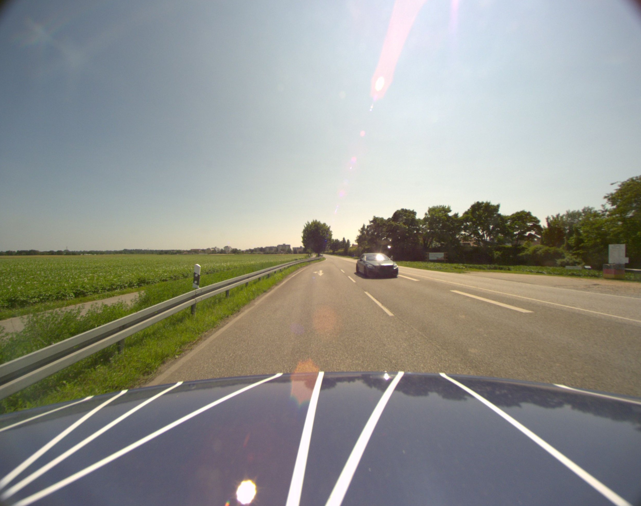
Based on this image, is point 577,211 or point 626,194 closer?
point 626,194

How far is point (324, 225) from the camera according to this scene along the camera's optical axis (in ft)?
228

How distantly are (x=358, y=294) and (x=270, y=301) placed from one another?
3.33 metres

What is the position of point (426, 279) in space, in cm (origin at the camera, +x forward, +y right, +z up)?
(1283, 582, -147)

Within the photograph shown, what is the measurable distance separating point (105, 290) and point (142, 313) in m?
7.57

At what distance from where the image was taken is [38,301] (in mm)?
9128

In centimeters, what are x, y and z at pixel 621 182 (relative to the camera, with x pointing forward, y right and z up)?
(3510, 4529, 1060)

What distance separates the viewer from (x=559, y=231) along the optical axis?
5720 cm

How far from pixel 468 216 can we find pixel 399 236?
18.8 meters

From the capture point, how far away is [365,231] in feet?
187

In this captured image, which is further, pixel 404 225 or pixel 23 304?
pixel 404 225

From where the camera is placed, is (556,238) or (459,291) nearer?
(459,291)

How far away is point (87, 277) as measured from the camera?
1568 cm

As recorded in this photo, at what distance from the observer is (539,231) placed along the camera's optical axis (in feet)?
170

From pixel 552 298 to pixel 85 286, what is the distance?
18764 millimetres

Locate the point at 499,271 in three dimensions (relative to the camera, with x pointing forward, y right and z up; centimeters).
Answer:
(2394, 1831, -186)

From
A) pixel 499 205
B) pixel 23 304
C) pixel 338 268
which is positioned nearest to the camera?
pixel 23 304

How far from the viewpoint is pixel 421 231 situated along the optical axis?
200 feet

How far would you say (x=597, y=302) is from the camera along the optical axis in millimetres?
7121

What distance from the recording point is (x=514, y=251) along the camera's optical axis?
6047cm

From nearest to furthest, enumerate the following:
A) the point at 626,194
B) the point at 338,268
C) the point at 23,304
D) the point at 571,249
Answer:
the point at 23,304 → the point at 338,268 → the point at 626,194 → the point at 571,249

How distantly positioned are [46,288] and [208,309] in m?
10.3

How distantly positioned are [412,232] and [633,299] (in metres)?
44.8
